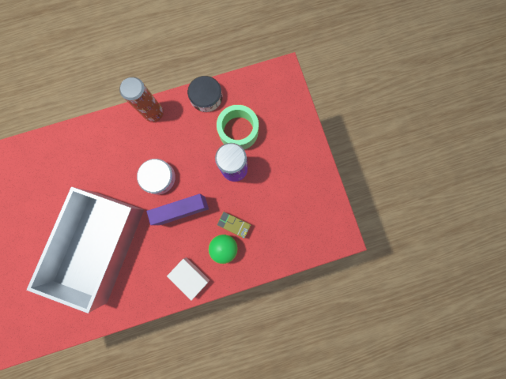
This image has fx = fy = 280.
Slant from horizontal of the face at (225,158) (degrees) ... 0
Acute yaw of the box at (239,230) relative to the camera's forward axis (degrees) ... 64
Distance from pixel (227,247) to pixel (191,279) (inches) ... 4.6
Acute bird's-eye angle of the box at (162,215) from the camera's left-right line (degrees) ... 18
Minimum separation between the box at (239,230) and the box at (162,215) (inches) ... 1.5
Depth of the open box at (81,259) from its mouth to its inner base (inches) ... 2.7
